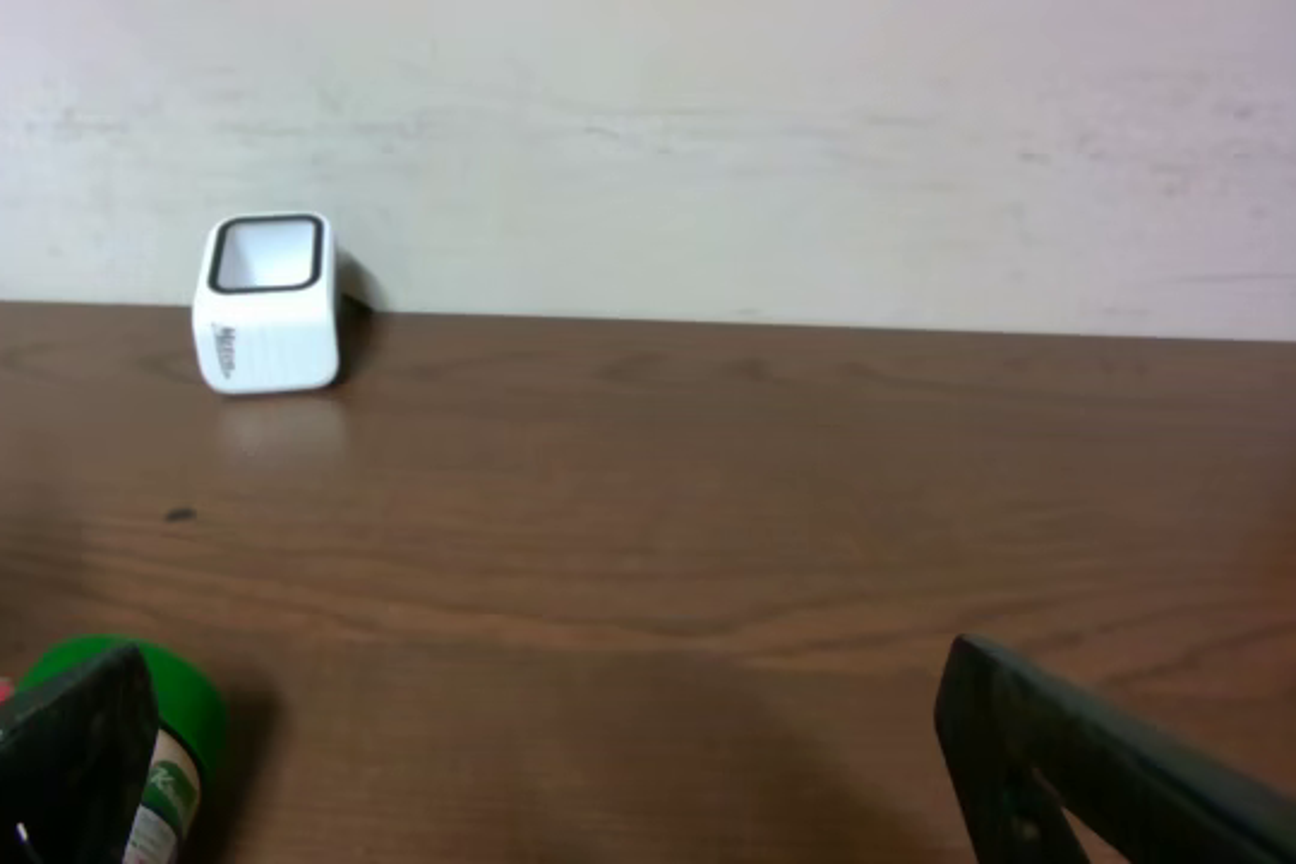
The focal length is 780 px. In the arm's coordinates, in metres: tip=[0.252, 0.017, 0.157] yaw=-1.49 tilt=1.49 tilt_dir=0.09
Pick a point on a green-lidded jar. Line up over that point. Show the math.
Green-lidded jar: at (193, 716)
Going straight down, the gripper lands: below the image
Offset right in the image ≈ -0.114 m
Offset up in the image ≈ 0.105 m
Image right, in the arm's axes = (cos(yaw), sin(yaw)) = (cos(-1.49), sin(-1.49)) = (0.081, -0.997)
Image up, in the arm's axes = (-sin(yaw), cos(yaw)) = (0.997, 0.081)
Move = offset right × image right + offset up × image up = -0.114 × (0.081, -0.997) + 0.105 × (0.997, 0.081) = (0.095, 0.122) m
New position = tip + move = (0.252, 0.017) + (0.095, 0.122) = (0.347, 0.139) m
Length of the move = √(0.095² + 0.122²) = 0.155 m
Lined up already (within 0.02 m)? 0.155 ≥ 0.02, so no
